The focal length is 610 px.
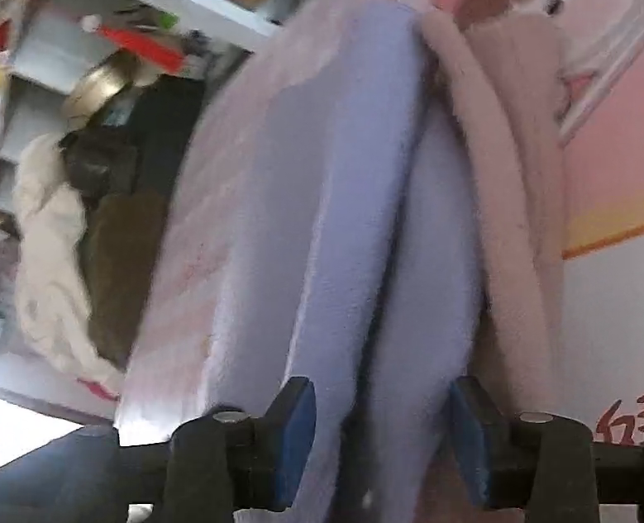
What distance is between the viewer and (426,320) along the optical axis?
15.6 centimetres

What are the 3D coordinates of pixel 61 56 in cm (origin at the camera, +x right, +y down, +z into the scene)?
(-43.8, -33.4, 92.4)

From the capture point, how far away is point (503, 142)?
16.8cm

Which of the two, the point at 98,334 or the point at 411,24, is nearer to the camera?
the point at 411,24

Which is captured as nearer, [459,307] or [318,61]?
[459,307]

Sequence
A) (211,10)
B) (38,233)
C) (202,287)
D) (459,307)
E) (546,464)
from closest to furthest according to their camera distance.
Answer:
(546,464) < (459,307) < (202,287) < (211,10) < (38,233)

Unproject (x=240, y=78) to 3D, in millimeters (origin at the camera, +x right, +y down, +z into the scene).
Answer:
(-91, -200, 657)

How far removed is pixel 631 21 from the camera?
0.640ft

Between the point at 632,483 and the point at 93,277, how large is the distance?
28.72 inches

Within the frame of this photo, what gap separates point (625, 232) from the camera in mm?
174

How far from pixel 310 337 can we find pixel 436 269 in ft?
0.122

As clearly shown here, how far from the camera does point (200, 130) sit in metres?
0.750

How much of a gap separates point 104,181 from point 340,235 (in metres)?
0.664

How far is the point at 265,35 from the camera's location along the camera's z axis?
62.4 cm

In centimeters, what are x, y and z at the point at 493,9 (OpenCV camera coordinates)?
(8.3, -12.4, 27.9)

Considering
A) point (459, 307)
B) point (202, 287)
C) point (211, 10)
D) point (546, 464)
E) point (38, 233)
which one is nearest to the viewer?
point (546, 464)

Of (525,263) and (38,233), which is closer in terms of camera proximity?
(525,263)

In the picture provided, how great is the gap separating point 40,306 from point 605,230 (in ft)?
2.780

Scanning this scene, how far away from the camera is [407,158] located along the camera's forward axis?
17.9cm

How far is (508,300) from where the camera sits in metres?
0.151

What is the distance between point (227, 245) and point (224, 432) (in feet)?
1.348

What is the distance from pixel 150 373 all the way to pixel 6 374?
2289 mm

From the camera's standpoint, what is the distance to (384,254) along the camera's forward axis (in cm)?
16.7
